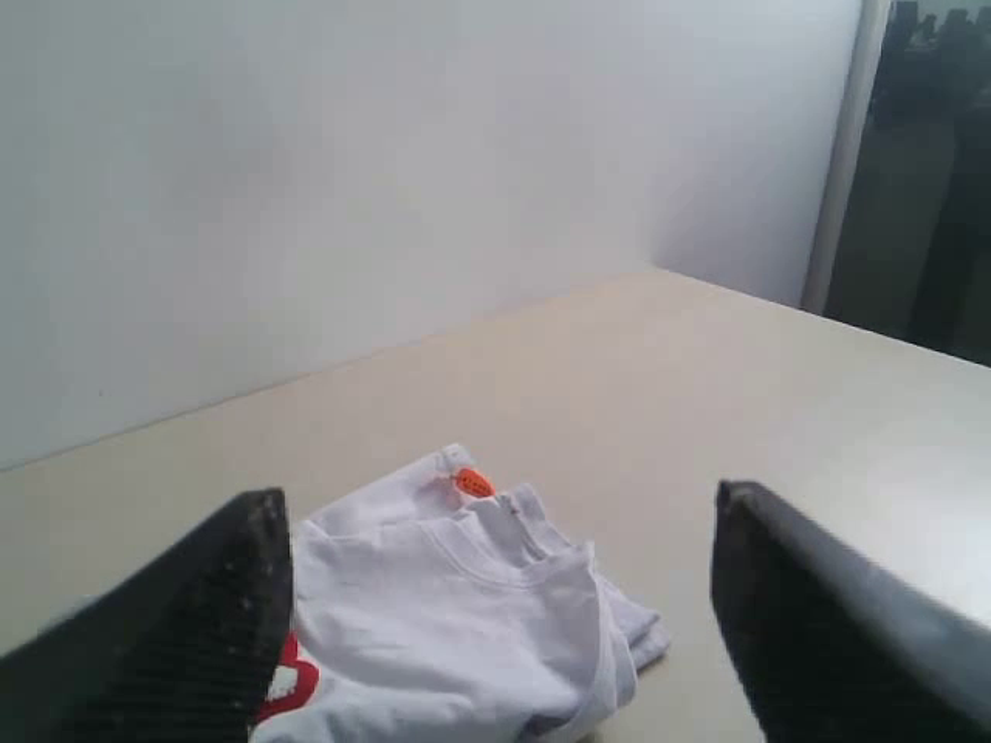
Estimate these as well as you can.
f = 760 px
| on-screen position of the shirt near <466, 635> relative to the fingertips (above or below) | below |
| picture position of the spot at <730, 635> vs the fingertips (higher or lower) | lower |
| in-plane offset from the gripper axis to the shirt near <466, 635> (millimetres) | left: 17 and down: 247 |
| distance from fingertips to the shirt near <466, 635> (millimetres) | 357 |
